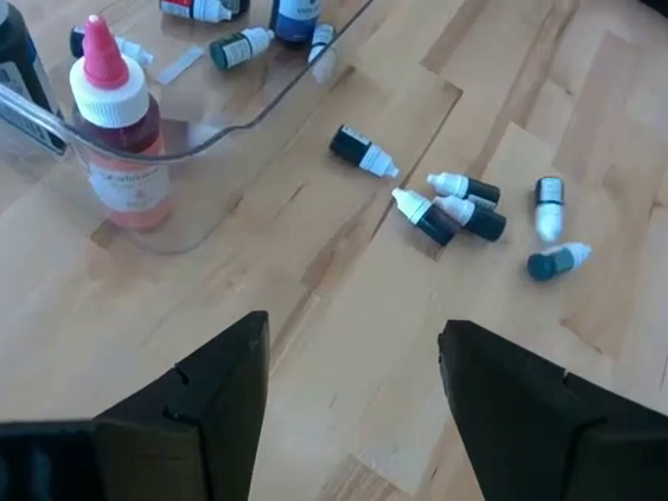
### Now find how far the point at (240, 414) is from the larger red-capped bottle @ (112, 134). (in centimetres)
14.6

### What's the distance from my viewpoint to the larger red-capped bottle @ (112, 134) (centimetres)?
17.9

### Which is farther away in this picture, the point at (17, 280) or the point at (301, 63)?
point at (301, 63)

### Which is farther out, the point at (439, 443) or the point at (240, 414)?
point at (439, 443)

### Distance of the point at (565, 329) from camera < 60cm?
Yes

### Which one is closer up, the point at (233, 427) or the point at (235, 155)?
point at (233, 427)

